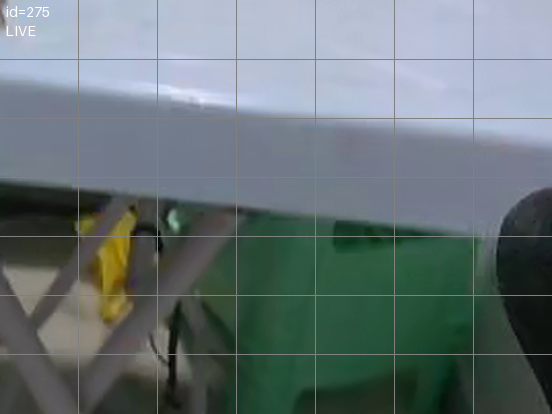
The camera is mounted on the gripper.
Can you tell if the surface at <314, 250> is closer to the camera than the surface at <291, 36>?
Nope
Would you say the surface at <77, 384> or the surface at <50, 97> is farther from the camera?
surface at <77, 384>
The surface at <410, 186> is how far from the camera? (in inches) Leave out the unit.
12.0
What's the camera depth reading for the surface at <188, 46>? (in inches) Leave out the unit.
13.0
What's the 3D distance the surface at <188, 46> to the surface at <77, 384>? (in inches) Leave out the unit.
15.2
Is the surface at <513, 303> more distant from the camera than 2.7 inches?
Yep
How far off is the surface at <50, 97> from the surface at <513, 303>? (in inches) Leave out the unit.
8.5
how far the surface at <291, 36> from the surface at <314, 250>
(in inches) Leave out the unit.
24.2
